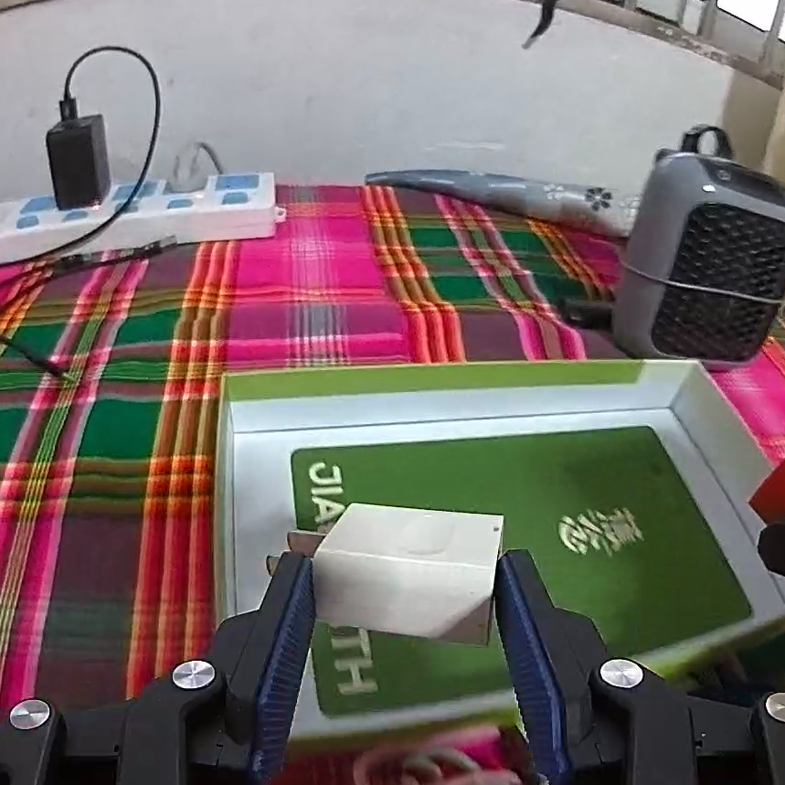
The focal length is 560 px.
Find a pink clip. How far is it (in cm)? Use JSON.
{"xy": [421, 774], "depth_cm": 14.2}
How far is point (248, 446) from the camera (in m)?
0.238
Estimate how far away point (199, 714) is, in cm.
7.0
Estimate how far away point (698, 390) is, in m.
0.269
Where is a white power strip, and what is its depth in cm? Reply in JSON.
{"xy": [120, 223], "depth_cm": 34.6}
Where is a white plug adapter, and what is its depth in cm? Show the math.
Location: (412, 573)
Opposite edges: (311, 559), (494, 581)
Apparent size = sqrt((494 - 311)^2 + (581 - 559)^2) = 184 px
True size: about 3.9 cm
Depth = focal length * true size / apparent size = 560 * 3.9 / 184 = 11.9 cm
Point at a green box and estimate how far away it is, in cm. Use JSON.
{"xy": [458, 381], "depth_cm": 24.7}
